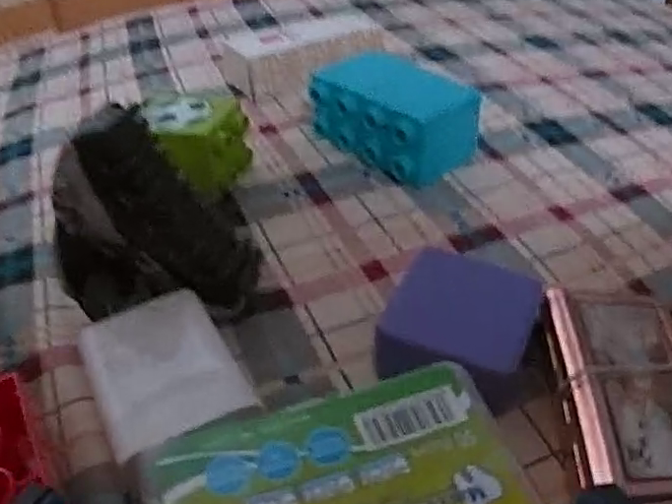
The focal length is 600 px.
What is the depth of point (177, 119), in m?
0.224
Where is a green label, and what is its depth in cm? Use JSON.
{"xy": [317, 499], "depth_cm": 11.7}
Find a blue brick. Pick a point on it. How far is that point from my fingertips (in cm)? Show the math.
Where the fingertips would meet: pixel (318, 474), depth ≈ 13.1 cm
Blue brick: pixel (411, 122), depth ≈ 21.9 cm
Ahead = object depth - fingertip depth = 21.9 - 13.1 = 8.8 cm
Right of the fingertips ≈ 3.5 cm
Down from the fingertips ≈ -10.9 cm
Total distance = sqrt(ahead^2 + right^2 + down^2) = sqrt(8.8^2 + 3.5^2 + (-10.9)^2) = 14.4 cm
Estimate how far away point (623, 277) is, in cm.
19.7
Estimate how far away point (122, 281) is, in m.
0.175
